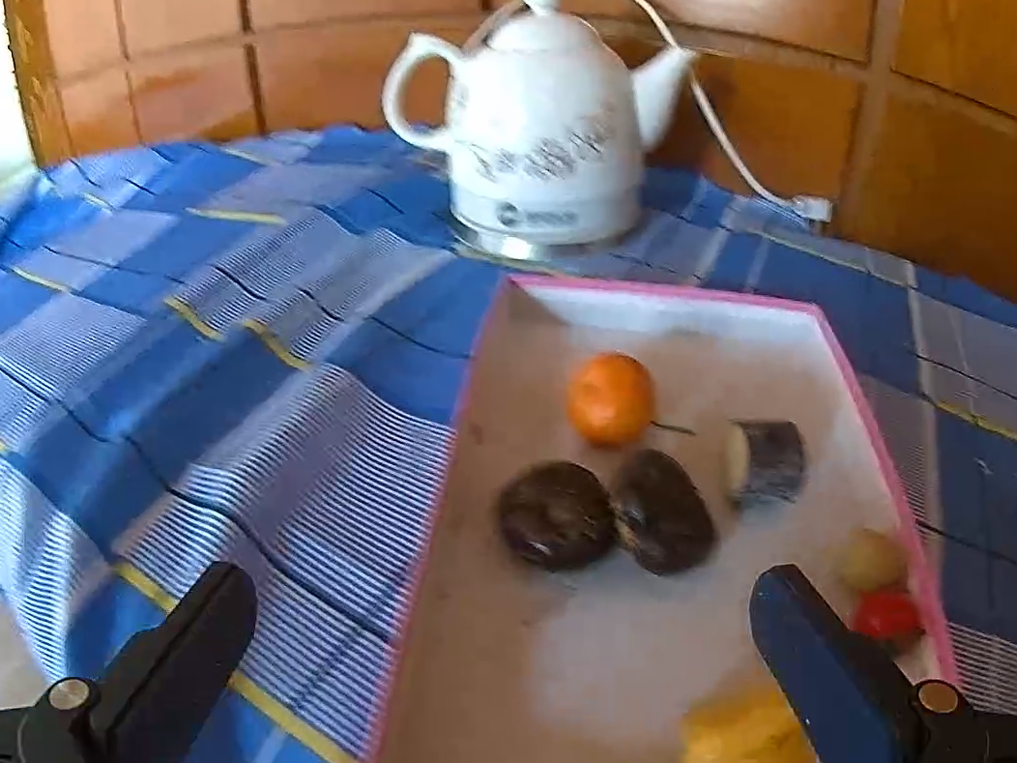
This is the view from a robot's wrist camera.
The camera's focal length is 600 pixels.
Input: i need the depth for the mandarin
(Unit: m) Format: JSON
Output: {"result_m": 0.251}
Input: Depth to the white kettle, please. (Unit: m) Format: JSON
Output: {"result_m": 0.366}
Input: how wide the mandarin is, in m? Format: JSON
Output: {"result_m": 0.040}
